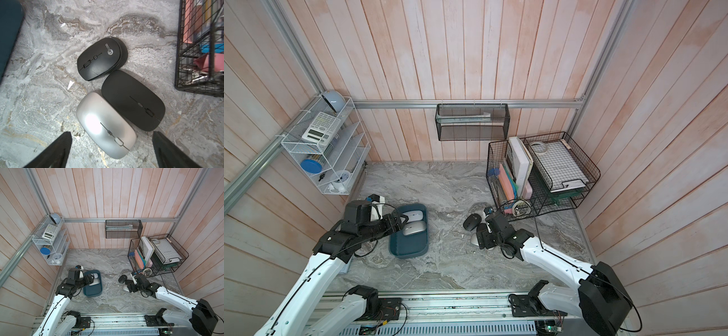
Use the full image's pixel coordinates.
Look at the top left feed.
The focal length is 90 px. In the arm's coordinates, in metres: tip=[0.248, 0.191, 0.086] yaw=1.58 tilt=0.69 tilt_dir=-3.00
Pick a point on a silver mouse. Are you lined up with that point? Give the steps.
Silver mouse: at (105, 125)
Going straight down, the gripper lands at: (117, 125)
Error right in the picture ≈ -0.018 m
Error up in the picture ≈ 0.000 m
Picture right, in the arm's axes = (cos(yaw), sin(yaw)) = (cos(1.58), sin(1.58)) = (-0.009, 1.000)
Picture up, in the arm's axes = (-sin(yaw), cos(yaw)) = (-1.000, -0.009)
Move = error right × picture right + error up × picture up = -0.018 × (-0.009, 1.000) + 0.000 × (-1.000, -0.009) = (0.000, -0.018) m
Target = tip + move = (0.248, 0.191) + (0.000, -0.018) = (0.248, 0.173) m
Distance to move = √(0.000² + (-0.018)²) = 0.018 m
Lined up (within 0.02 m)? 0.018 < 0.02, so yes
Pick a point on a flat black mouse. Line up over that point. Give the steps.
Flat black mouse: at (133, 100)
Going straight down, the gripper lands at: (117, 125)
Error right in the picture ≈ 0.026 m
Error up in the picture ≈ 0.036 m
Picture right, in the arm's axes = (cos(yaw), sin(yaw)) = (cos(1.58), sin(1.58)) = (-0.009, 1.000)
Picture up, in the arm's axes = (-sin(yaw), cos(yaw)) = (-1.000, -0.009)
Move = error right × picture right + error up × picture up = 0.026 × (-0.009, 1.000) + 0.036 × (-1.000, -0.009) = (-0.036, 0.026) m
Target = tip + move = (0.248, 0.191) + (-0.036, 0.026) = (0.212, 0.217) m
Distance to move = √((-0.036)² + 0.026²) = 0.044 m
Lined up before the move (within 0.02 m)? 0.044 ≥ 0.02, so no
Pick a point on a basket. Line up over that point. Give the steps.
Basket: at (201, 90)
Going straight down, the gripper lands at: (117, 125)
Error right in the picture ≈ 0.143 m
Error up in the picture ≈ 0.052 m
Picture right, in the arm's axes = (cos(yaw), sin(yaw)) = (cos(1.58), sin(1.58)) = (-0.009, 1.000)
Picture up, in the arm's axes = (-sin(yaw), cos(yaw)) = (-1.000, -0.009)
Move = error right × picture right + error up × picture up = 0.143 × (-0.009, 1.000) + 0.052 × (-1.000, -0.009) = (-0.053, 0.143) m
Target = tip + move = (0.248, 0.191) + (-0.053, 0.143) = (0.195, 0.334) m
Distance to move = √((-0.053)² + 0.143²) = 0.153 m
Lined up before the move (within 0.02 m)? 0.153 ≥ 0.02, so no
